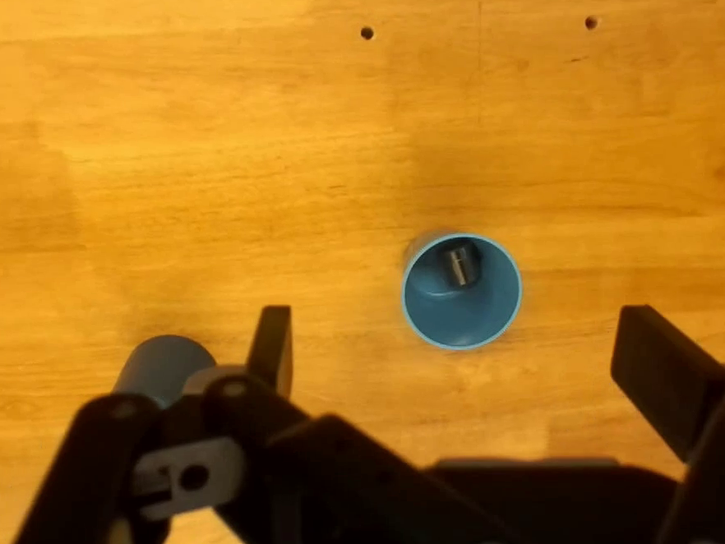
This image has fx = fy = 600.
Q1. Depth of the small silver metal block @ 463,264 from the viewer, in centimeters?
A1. 44.9

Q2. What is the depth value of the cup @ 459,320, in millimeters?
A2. 432

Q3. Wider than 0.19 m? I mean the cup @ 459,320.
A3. No

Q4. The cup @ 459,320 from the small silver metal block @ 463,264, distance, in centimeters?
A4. 4.4

